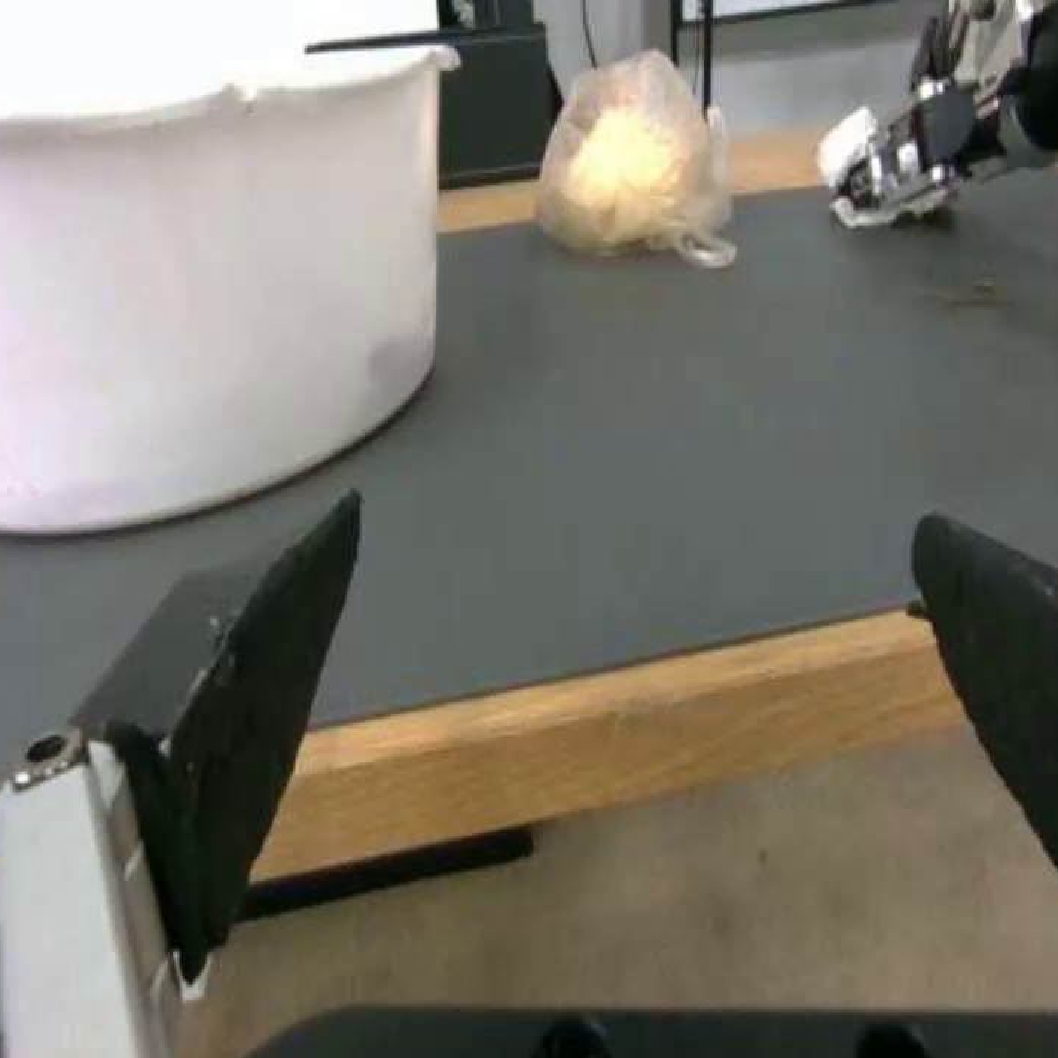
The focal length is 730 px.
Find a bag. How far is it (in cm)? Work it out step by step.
Position in the image: (636, 161)
Opposite edges: (548, 143), (725, 164)
Apparent size = sqrt((725 - 548)**2 + (164 - 143)**2) = 178 px
True size ~ 10.2 cm
Depth = focal length * true size / apparent size = 730 * 10.2 / 178 = 41.8 cm
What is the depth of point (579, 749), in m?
0.163
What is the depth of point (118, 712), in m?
0.079
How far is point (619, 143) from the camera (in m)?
0.398
